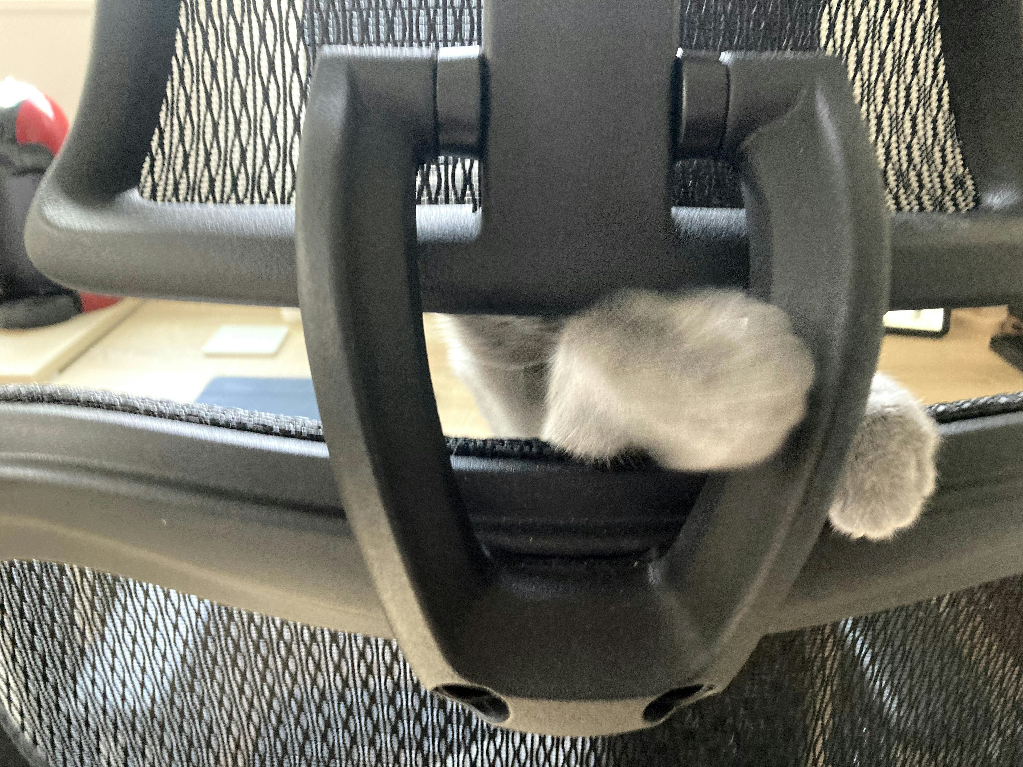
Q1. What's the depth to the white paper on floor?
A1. 745 mm

